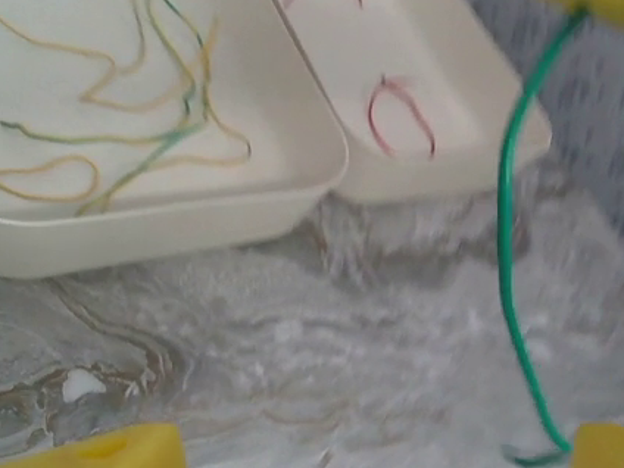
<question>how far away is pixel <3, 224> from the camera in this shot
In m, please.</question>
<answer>0.286</answer>
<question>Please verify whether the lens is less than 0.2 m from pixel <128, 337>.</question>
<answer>No</answer>
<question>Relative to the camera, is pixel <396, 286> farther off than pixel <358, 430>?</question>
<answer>Yes</answer>
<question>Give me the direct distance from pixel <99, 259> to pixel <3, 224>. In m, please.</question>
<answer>0.070</answer>
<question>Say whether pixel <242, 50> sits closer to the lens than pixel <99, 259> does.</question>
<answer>No</answer>
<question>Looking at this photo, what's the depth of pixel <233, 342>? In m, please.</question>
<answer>0.382</answer>
